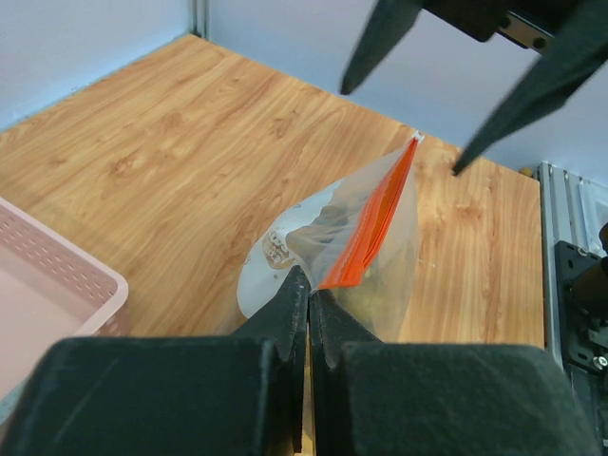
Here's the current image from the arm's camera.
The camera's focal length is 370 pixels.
does the spot at x=207, y=310 sit closer to the lens than the spot at x=252, y=429 does
Answer:
no
camera distance: the spot at x=446, y=85 less than the spot at x=154, y=189?
Answer:
no
is the spot at x=339, y=218 more distant from the lens than the spot at x=515, y=147
Answer:
no
How much distance separates the camera from the spot at x=425, y=320, in millimeters? Reply in plain English.
Answer:
About 416 millimeters from the camera.
How far do you reckon the spot at x=339, y=218 is from the spot at x=425, y=320, in millimeters? Reply in plain English.
Answer:
307 millimeters
